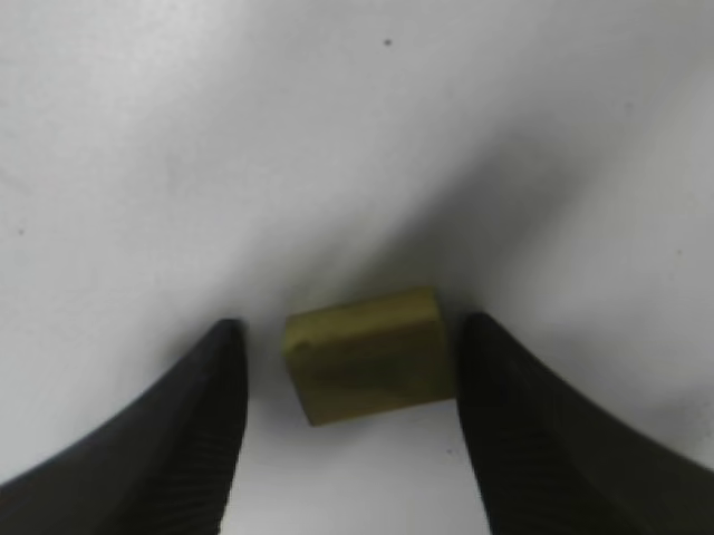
### Taking depth into account, what's the distance between the small yellow eraser at <368, 354> and the spot at pixel <119, 298>?
A) 5.3 centimeters B) 3.7 centimeters
A

### How much extra distance from the camera does the small yellow eraser at <368, 354> have compared with the spot at pixel <195, 461>?
A) 2.1 centimeters B) 4.5 centimeters
A

### Depth estimate for the spot at pixel <20, 369>, please.
A) 12.2 centimeters B) 6.9 centimeters
A

### Who's farther from the camera here, the spot at pixel <549, 26> or the spot at pixel <140, 323>?
A) the spot at pixel <140, 323> B) the spot at pixel <549, 26>
A

### How far is the spot at pixel <119, 298> from where the picture was taken?
A) 36.9 centimeters B) 20.5 centimeters C) 6.3 centimeters D) 11.4 centimeters
D

### How far does the camera sit from the spot at pixel <233, 113>?
A) 4.7 centimeters B) 20.5 centimeters C) 42.7 centimeters D) 9.8 centimeters
D

